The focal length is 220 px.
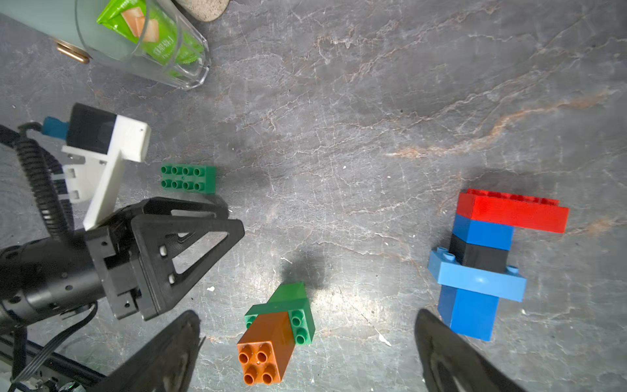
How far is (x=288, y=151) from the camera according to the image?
0.252m

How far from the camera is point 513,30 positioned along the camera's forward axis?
0.632ft

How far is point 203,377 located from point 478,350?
343mm

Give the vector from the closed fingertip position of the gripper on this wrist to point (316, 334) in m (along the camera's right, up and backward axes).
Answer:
(0.010, -0.104, -0.167)

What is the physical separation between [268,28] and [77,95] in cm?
31.1

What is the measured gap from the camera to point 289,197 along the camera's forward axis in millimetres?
256

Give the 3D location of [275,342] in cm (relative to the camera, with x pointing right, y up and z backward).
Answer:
(-2.5, -10.9, -17.3)

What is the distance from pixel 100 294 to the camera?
16.8cm

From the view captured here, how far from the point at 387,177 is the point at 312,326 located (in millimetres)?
157

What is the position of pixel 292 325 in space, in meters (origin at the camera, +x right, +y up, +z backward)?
(-0.013, -0.110, -0.199)

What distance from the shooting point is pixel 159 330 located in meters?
0.322

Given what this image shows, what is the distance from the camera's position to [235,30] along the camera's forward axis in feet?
0.841

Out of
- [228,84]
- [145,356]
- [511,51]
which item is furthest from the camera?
[228,84]

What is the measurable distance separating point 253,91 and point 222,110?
0.046m

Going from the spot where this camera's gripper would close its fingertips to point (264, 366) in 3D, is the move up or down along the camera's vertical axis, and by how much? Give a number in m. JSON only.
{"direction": "down", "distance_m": 0.074}

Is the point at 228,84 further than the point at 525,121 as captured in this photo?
Yes

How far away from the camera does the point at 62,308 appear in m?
0.159

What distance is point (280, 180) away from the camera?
10.12 inches

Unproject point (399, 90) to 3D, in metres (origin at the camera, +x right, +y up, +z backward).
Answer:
(0.092, 0.097, -0.219)

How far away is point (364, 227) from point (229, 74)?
0.230 metres

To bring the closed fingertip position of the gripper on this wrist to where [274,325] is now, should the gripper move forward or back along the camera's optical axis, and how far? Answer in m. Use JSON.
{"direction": "forward", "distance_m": 0.091}

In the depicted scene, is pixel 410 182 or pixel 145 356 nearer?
pixel 145 356

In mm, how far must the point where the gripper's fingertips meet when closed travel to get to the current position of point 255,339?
105

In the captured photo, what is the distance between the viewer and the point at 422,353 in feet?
0.295

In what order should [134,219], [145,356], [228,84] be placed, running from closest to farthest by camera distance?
1. [145,356]
2. [134,219]
3. [228,84]

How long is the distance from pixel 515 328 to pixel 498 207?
0.123 m
